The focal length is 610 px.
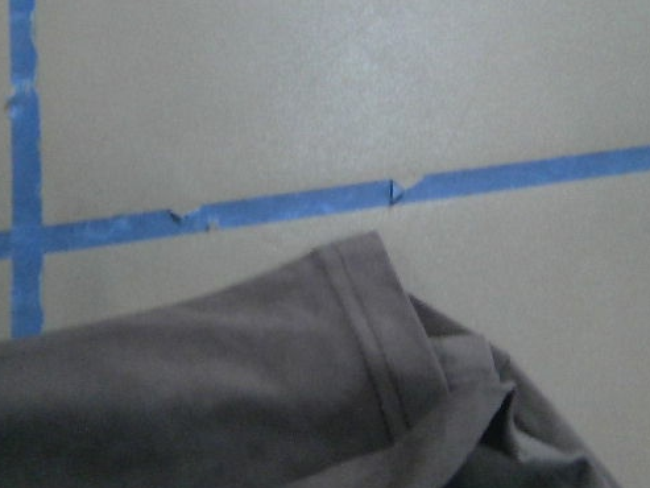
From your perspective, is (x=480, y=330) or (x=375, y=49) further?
(x=375, y=49)

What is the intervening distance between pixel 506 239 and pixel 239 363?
0.101 metres

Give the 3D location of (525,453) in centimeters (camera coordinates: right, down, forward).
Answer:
(6.0, 6.3, 18.7)

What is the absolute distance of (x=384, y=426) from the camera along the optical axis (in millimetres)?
186

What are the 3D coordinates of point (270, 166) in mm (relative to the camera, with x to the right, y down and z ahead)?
(-19, -28, 216)

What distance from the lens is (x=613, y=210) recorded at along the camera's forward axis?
0.729ft

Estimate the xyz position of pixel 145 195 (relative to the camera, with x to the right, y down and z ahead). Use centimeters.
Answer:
(-6.2, -1.7, 20.8)

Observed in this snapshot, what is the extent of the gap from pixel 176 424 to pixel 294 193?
86 mm

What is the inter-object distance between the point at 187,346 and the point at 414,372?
0.071 meters

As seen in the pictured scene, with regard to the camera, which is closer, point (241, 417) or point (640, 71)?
point (241, 417)

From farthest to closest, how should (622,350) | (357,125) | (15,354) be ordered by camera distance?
(357,125), (622,350), (15,354)

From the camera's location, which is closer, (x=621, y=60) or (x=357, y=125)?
(x=357, y=125)

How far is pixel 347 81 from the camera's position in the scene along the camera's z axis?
9.19 inches

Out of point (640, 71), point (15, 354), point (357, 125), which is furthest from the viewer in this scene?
point (640, 71)

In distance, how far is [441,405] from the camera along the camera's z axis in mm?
188

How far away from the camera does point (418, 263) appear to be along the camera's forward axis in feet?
0.682

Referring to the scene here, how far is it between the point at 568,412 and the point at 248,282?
109 millimetres

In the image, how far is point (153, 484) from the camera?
0.175 m

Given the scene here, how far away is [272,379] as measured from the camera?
0.189 meters

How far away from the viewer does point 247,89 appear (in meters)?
0.228

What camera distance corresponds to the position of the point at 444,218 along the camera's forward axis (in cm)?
21.5

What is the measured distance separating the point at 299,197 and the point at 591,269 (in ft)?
0.338

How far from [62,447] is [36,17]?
0.162 meters
